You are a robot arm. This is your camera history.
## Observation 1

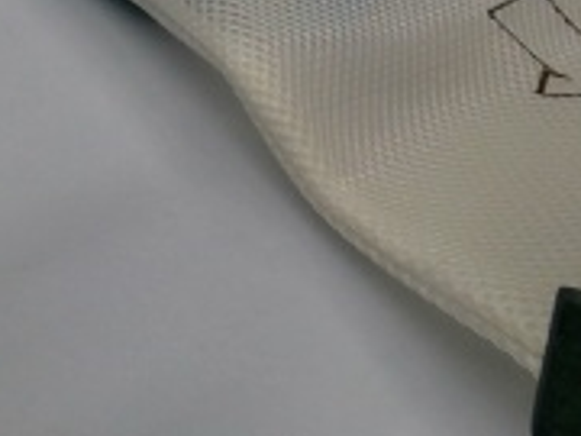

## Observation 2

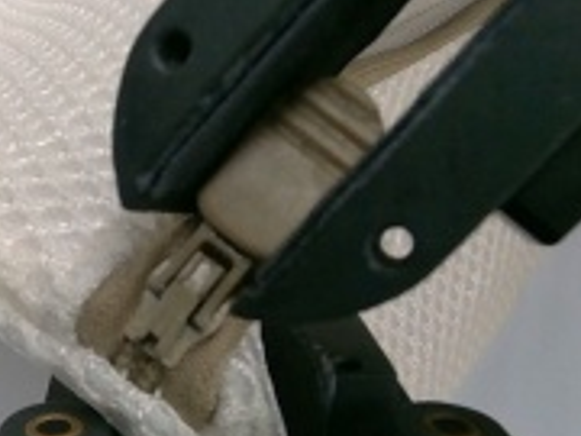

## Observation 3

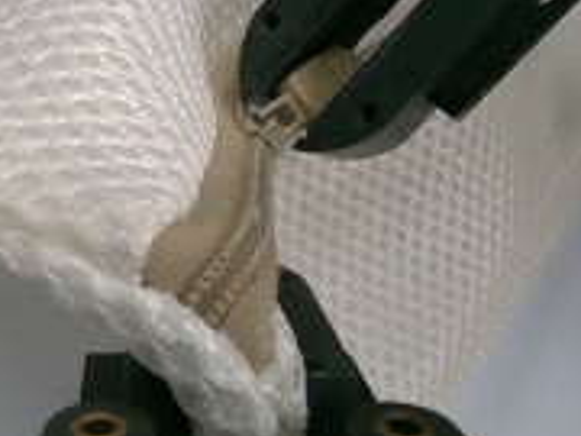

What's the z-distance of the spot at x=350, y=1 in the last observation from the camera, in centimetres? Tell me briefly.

Maybe 10.3cm.

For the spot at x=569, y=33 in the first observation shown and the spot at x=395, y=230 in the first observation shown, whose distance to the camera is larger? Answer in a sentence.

I think the spot at x=569, y=33 in the first observation shown.

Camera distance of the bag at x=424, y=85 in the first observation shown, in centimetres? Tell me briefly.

26.7cm, roughly.

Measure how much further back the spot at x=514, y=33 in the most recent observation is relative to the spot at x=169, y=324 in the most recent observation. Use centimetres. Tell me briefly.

By about 4.7cm.

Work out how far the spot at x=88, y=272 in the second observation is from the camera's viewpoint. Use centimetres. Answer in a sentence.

Its depth is about 6.2cm.

